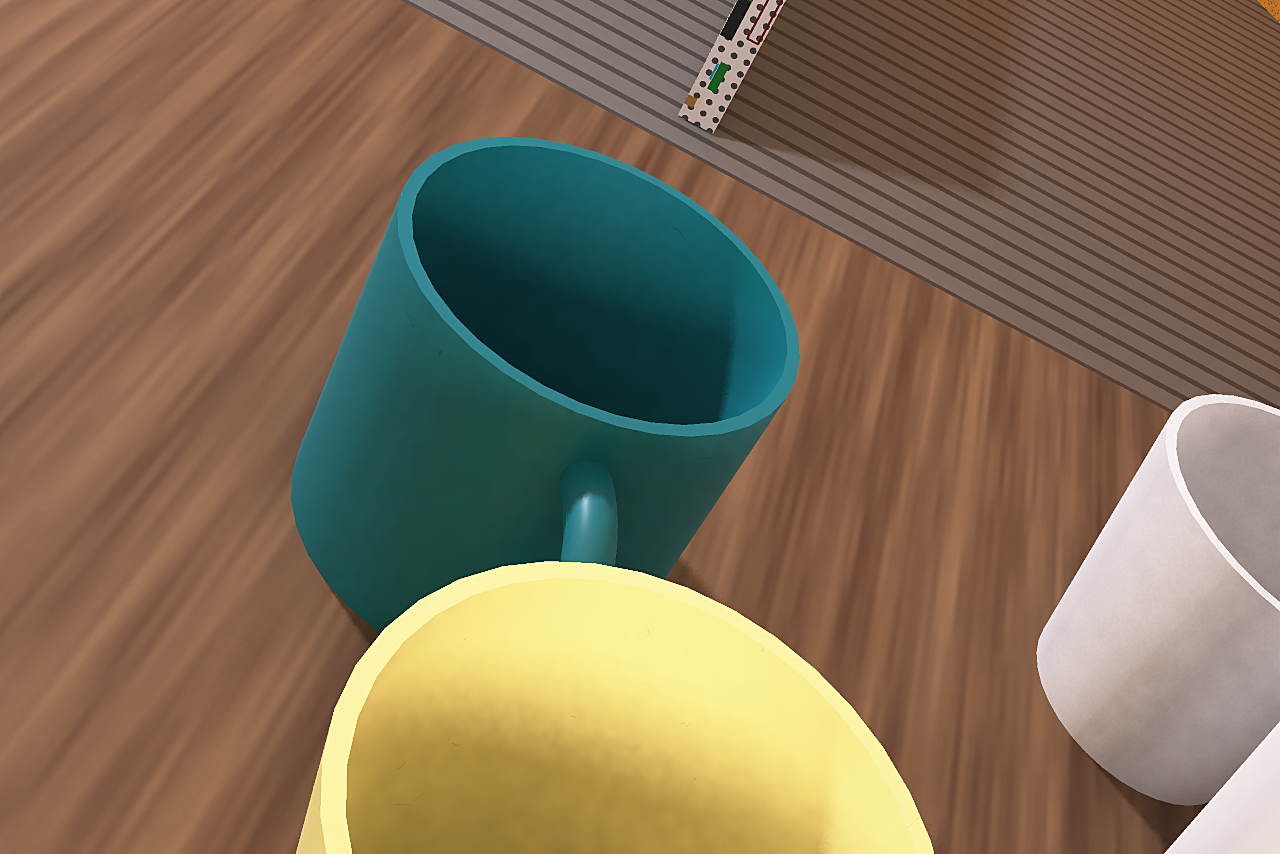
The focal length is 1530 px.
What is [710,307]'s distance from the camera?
355 mm

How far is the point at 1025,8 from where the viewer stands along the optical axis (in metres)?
3.188

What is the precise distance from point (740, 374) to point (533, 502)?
0.229 feet

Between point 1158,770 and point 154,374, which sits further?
point 1158,770

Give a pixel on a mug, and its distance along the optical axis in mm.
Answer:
[578,317], 376 mm

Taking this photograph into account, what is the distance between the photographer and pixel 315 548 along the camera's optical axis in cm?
33.5

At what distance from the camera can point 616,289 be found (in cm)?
36.8

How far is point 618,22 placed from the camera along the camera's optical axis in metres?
2.383

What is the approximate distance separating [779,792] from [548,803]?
0.041 metres

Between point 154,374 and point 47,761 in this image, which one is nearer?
point 47,761

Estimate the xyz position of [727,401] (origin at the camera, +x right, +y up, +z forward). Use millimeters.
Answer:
(20, 6, 350)

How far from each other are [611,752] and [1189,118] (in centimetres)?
318.1

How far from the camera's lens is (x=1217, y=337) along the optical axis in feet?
8.158

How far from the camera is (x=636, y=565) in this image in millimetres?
321

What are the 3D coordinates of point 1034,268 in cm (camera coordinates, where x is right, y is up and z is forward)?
(61.4, 24.7, 238.8)

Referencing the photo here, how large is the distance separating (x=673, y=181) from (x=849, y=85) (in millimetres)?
2145

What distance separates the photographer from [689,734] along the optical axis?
0.776 feet
